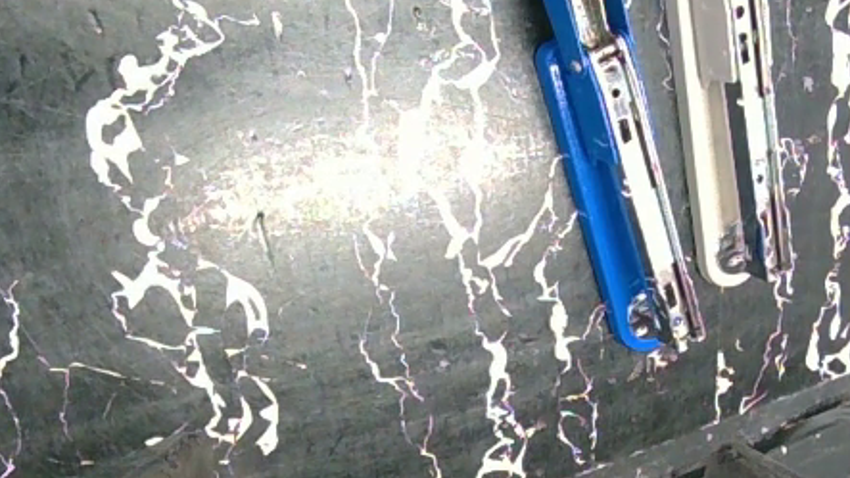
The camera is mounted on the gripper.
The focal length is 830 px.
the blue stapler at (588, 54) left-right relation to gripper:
right
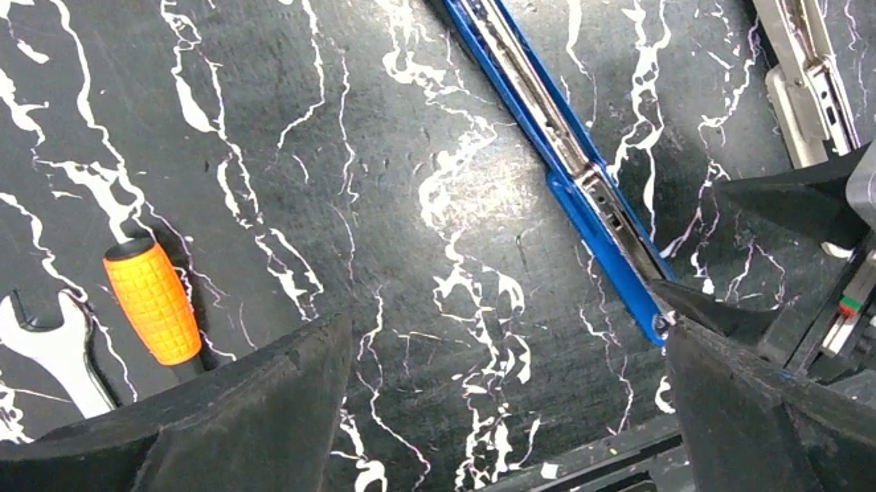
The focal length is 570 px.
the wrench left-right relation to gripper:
left
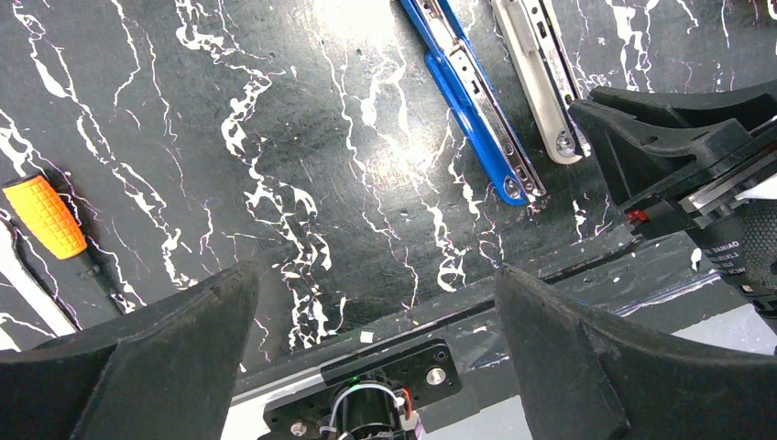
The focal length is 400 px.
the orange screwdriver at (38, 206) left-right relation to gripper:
left
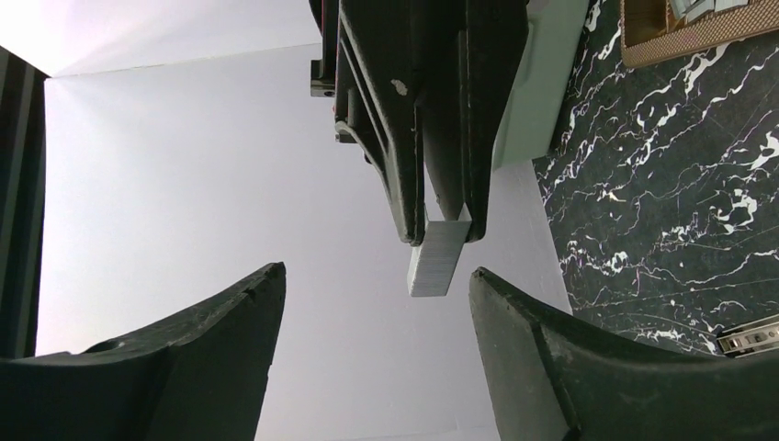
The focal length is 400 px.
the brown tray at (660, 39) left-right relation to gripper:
right
